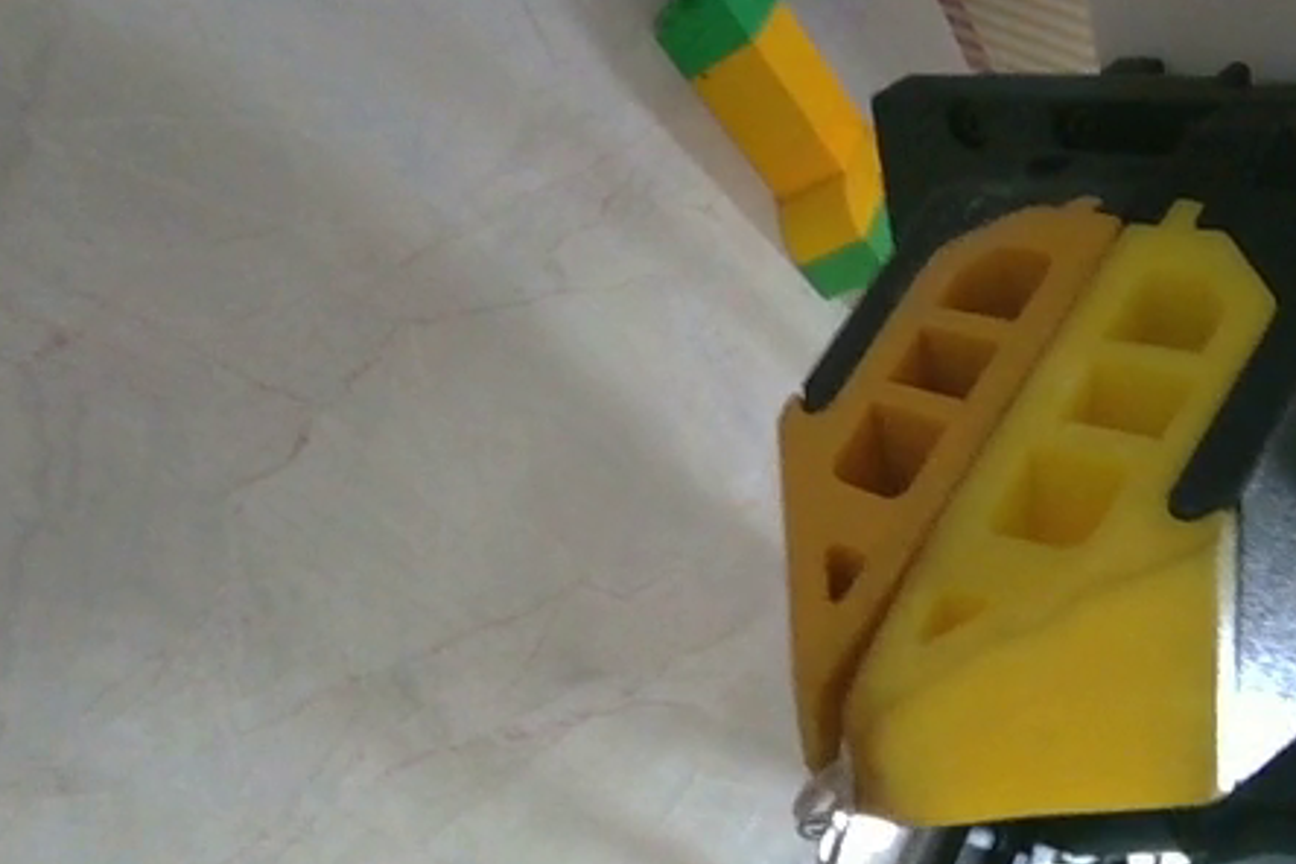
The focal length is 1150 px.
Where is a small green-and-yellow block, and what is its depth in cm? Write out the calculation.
Location: (780, 91)
Edges: (743, 152), (845, 90)
Size in pixels = sqrt((845 - 743)**2 + (152 - 90)**2) = 119 px
Physical size ~ 4.4 cm
Depth = focal length * physical size / size in pixels = 1150 * 4.4 / 119 = 42.5 cm
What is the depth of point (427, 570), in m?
0.29
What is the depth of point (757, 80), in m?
0.40
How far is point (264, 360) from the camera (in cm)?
26.6
